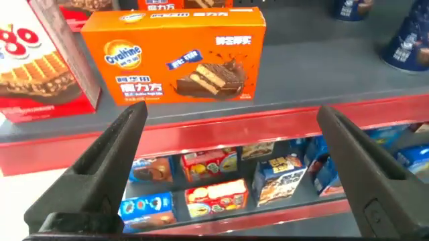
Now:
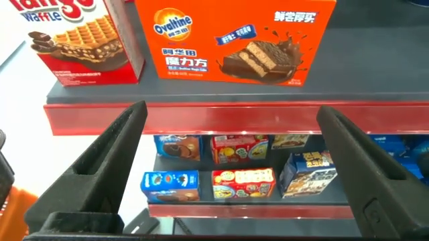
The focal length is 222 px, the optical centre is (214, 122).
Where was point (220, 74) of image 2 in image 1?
[175, 96]
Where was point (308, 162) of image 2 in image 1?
[275, 168]
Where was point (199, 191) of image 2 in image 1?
[174, 212]
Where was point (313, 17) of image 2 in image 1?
[249, 39]
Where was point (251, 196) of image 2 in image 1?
[226, 209]
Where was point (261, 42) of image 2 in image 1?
[208, 64]
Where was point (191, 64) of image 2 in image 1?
[146, 89]
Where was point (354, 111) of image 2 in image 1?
[300, 117]
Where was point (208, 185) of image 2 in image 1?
[183, 204]
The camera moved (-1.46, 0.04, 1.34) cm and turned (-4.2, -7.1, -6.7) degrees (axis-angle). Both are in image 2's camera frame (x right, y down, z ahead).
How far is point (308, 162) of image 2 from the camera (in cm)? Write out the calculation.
In image 1: (275, 168)
Lens distortion: small
Corrected for the turn = (275, 168) rotated by (4.2, 7.1, 6.7) degrees = (300, 161)
Parallax in x = 300 - 308 = -8 px, too small to triangulate
Depth by eye: about 46.7 cm
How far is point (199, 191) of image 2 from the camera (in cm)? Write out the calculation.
In image 1: (174, 212)
Lens distortion: small
Corrected for the turn = (174, 212) rotated by (4.2, 7.1, 6.7) degrees = (194, 189)
Parallax in x = 194 - 199 = -5 px, too small to triangulate
Depth by eye: about 54.3 cm
